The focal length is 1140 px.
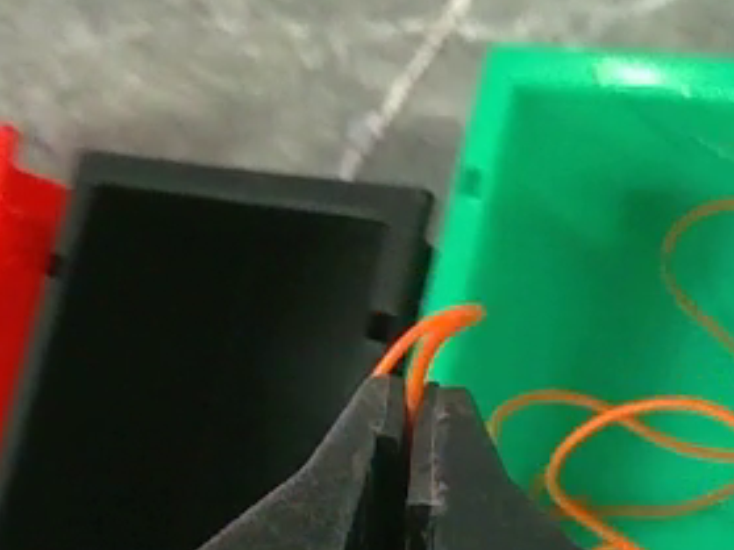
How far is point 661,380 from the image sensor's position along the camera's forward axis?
0.310 m

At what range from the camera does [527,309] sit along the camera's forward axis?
28.8 cm

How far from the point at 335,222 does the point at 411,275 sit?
0.029 meters

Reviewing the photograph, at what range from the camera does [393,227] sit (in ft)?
0.905

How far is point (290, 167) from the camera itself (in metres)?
0.398

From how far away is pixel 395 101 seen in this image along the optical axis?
38.1cm

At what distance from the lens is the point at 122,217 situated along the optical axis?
34.1 centimetres

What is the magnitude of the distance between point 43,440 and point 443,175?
144mm

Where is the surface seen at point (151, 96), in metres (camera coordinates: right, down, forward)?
(-0.081, -0.068, 0.441)

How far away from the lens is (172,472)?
373 mm

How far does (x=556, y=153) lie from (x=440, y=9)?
11.5 cm

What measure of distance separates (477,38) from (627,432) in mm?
140

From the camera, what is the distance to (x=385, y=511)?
0.338ft

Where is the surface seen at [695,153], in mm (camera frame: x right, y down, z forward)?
(83, -30, 281)

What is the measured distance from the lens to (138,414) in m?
0.358

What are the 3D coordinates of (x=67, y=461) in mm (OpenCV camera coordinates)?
(-86, 54, 338)

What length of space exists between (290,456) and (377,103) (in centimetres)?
12.0

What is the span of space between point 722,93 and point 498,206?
0.192 feet
